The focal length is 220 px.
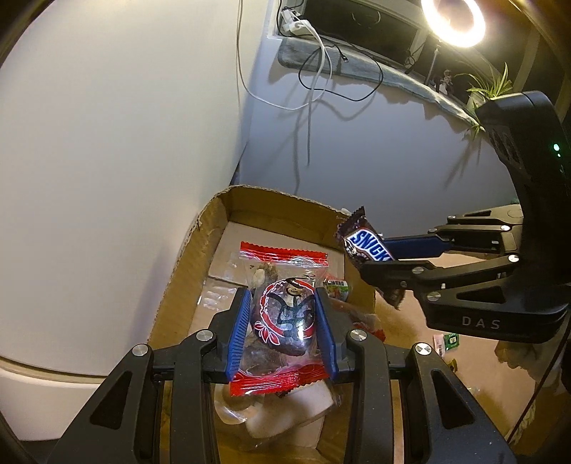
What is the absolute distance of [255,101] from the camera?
514 millimetres

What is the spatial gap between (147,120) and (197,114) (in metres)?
0.106

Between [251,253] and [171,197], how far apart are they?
0.144 meters

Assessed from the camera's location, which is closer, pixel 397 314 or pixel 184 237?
pixel 397 314

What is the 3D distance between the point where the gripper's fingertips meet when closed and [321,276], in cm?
2.6

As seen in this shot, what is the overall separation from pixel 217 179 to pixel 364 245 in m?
0.321

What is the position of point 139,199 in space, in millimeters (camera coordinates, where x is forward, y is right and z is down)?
(152, -118, -31)

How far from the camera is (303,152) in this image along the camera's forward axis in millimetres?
635

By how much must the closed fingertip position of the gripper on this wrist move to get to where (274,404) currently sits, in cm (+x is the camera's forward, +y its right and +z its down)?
(0.9, -0.6, 10.1)

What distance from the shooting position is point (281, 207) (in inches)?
9.62

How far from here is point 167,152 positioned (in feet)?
0.592

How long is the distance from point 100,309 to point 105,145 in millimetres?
112

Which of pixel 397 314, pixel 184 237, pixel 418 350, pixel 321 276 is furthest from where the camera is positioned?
pixel 184 237

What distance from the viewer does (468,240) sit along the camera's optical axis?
0.115 m

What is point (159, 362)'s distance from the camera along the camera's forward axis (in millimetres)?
64

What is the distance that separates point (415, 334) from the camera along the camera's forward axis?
0.229 metres

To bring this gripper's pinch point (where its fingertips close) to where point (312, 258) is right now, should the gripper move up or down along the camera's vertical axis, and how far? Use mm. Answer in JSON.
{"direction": "up", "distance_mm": 21}

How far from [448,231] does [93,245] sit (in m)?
0.246

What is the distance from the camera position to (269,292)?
0.111 meters

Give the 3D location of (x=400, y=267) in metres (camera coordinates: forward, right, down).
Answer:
(0.125, 0.075, 0.020)

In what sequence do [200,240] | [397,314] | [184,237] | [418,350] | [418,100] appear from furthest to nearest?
[418,100]
[184,237]
[397,314]
[200,240]
[418,350]

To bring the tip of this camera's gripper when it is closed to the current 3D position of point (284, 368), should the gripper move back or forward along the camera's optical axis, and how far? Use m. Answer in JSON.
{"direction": "back", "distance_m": 0.031}

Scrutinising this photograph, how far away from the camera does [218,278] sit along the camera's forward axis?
0.745 feet

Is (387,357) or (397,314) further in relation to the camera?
(397,314)

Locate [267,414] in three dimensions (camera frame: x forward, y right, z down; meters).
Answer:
(0.134, -0.012, 0.144)

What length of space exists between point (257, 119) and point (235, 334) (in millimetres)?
608

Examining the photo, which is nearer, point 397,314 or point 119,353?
point 119,353
